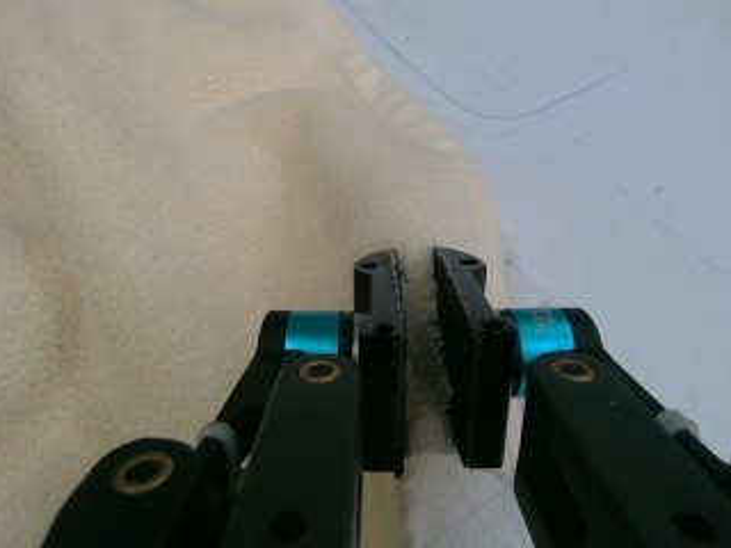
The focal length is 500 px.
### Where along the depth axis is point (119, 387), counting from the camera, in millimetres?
approximately 148 mm

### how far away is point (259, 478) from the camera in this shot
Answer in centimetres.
approximately 5.1 cm

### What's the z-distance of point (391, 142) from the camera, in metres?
approximately 0.171 m

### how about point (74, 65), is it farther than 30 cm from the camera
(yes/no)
no

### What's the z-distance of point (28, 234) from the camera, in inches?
approximately 6.9 in

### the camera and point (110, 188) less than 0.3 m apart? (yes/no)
yes

